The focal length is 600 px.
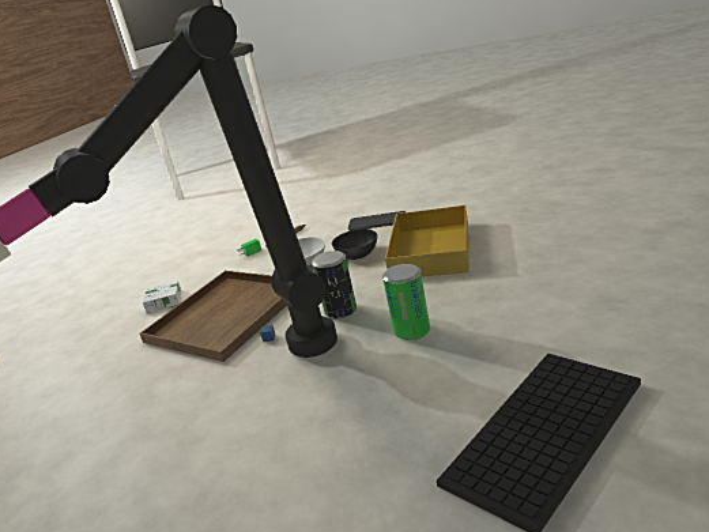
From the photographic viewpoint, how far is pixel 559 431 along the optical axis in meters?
0.802

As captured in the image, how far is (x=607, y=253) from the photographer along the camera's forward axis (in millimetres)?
1219

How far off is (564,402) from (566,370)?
0.069 metres

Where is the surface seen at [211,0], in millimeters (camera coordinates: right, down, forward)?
(-565, -1050, 2301)

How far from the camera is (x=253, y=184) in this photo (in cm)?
94.3

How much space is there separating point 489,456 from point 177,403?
1.760ft

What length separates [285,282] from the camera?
1.034 metres

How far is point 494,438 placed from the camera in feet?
2.666

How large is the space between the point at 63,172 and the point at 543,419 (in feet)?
2.418

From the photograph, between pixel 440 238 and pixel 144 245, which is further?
pixel 144 245

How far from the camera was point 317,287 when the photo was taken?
1.042 m

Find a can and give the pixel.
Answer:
(406, 301)

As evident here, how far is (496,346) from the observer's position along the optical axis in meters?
1.016

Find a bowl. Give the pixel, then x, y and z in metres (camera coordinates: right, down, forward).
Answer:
(355, 241), at (0.001, -0.060, 1.461)

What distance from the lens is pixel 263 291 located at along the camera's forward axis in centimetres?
134.6

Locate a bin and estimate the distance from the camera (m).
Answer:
(430, 238), 1.426 m

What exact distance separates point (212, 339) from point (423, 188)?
2.691 ft

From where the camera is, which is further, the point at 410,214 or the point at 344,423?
the point at 410,214

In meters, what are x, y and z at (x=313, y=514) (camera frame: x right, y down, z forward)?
(-0.053, 0.316, 0.766)
